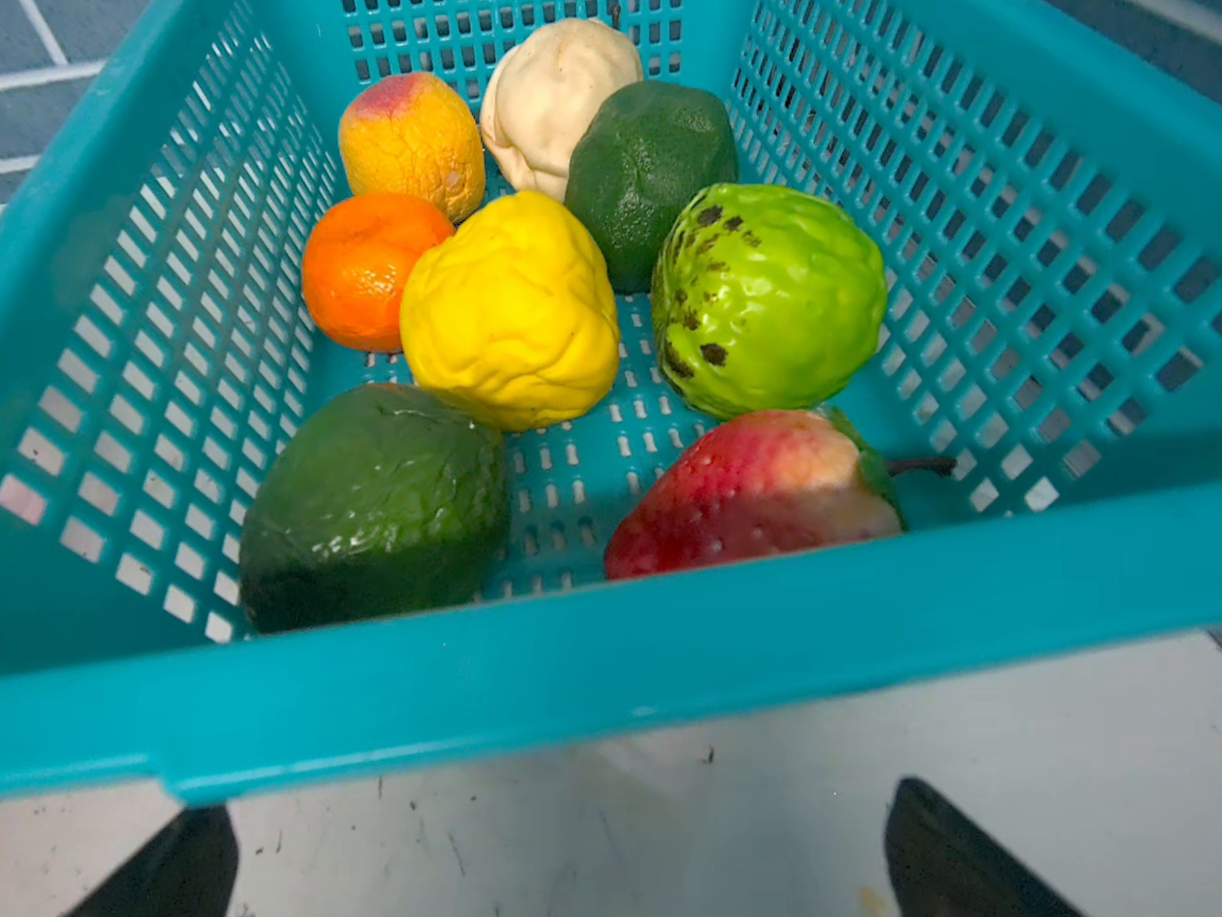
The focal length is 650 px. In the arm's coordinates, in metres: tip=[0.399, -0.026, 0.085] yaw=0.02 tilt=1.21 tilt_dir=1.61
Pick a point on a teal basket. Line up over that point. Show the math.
Teal basket: at (309, 721)
Where the gripper would land: (541, 816)
Error right in the picture: about -0.024 m
Error up in the picture: about 0.002 m
Picture right, in the arm's axes = (cos(yaw), sin(yaw)) = (cos(0.02), sin(0.02)) = (1.000, 0.020)
Picture up, in the arm's axes = (-sin(yaw), cos(yaw)) = (-0.020, 1.000)
Move = error right * picture right + error up * picture up = -0.024 * (1.000, 0.020) + 0.002 * (-0.020, 1.000) = (-0.024, 0.002) m
New position = tip + move = (0.399, -0.026) + (-0.024, 0.002) = (0.375, -0.024) m
Distance to move = sqrt((-0.024)^2 + 0.002^2) = 0.024 m
Lined up to begin with (within 0.02 m)? 0.024 >= 0.02, so no
